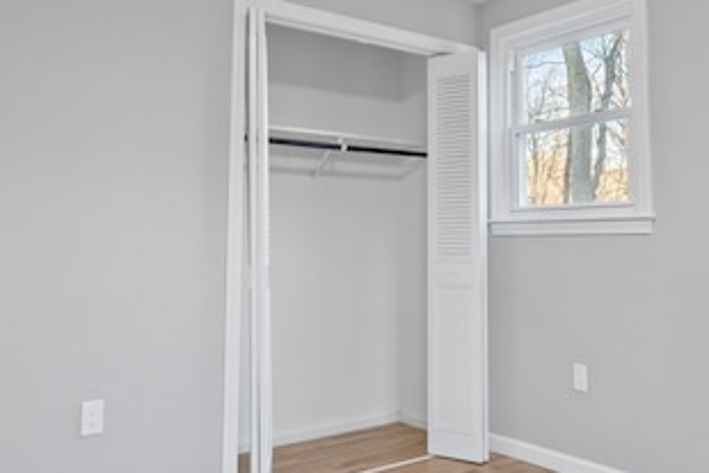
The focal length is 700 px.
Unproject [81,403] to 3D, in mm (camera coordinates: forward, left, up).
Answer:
(2763, 1004, -634)

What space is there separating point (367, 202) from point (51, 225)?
77.8 inches

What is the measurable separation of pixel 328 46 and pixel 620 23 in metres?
1.70

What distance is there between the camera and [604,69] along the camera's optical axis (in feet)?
10.7

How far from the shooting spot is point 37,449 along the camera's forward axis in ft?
8.80

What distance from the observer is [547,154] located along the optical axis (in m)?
3.53

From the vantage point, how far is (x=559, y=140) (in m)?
3.48

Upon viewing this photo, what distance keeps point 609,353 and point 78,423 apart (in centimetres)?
224

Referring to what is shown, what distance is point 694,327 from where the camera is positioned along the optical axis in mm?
2743

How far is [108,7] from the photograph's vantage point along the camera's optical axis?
291cm

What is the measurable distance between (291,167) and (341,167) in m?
0.32

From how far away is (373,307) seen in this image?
4.35m

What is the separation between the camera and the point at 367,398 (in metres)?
4.33

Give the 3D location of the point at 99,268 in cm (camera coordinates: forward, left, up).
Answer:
(283, 95, -13)

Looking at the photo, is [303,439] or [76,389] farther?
[303,439]

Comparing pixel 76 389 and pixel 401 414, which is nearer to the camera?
pixel 76 389

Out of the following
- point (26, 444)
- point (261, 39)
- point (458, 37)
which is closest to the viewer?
point (26, 444)

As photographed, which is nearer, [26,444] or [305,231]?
[26,444]

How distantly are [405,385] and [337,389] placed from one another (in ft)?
1.52

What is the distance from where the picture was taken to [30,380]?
8.80 ft

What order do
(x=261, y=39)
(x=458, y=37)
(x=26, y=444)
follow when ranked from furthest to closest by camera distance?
(x=458, y=37) > (x=261, y=39) > (x=26, y=444)

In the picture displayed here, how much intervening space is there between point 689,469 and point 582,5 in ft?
7.11

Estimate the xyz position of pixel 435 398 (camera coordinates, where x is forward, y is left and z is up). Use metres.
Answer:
(3.73, -0.45, -0.89)
